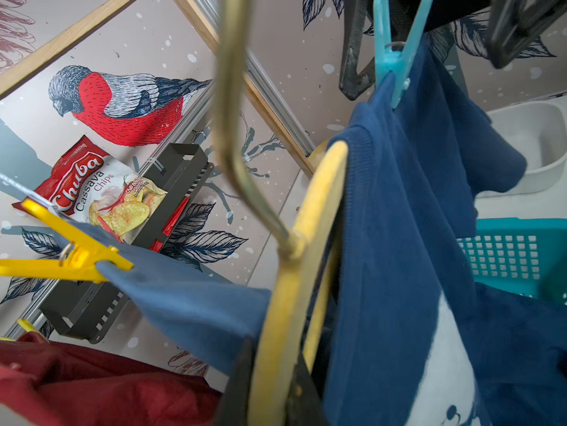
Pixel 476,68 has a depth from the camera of 23.3 in.
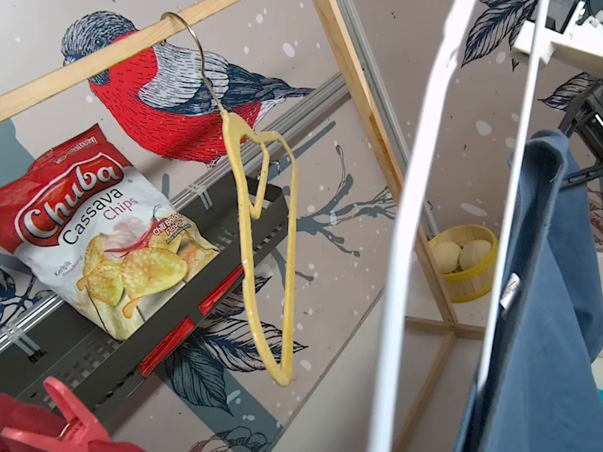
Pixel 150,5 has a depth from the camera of 27.2 in.
